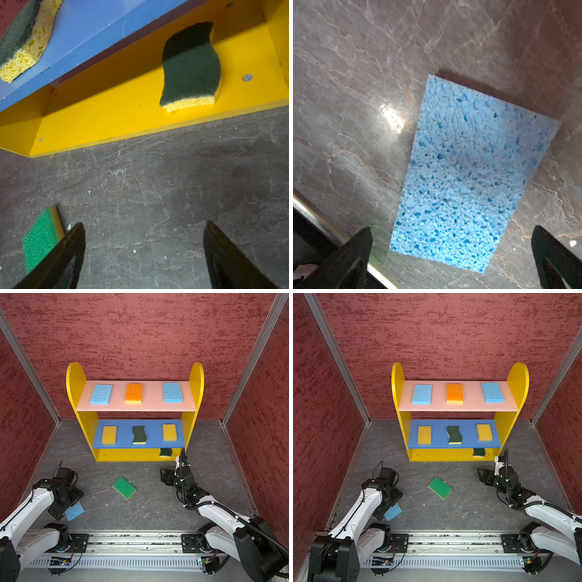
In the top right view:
- real length of the light blue sponge @ (468, 172): 4.6 in
- the light blue sponge @ (468, 172) measured width: 2.9 in
